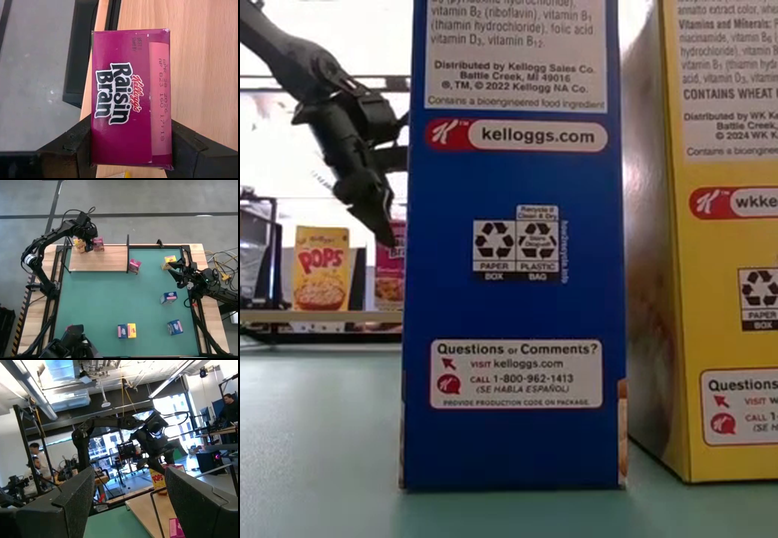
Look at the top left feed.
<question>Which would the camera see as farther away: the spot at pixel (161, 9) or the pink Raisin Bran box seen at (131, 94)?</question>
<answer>the spot at pixel (161, 9)</answer>
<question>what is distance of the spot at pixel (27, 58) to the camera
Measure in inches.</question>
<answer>49.5 inches</answer>
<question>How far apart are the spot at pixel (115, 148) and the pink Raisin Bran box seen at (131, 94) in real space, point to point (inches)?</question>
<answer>1.1 inches</answer>
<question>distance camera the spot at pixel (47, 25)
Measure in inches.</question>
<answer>50.3 inches</answer>
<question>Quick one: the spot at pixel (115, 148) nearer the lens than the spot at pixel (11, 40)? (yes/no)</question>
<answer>yes</answer>
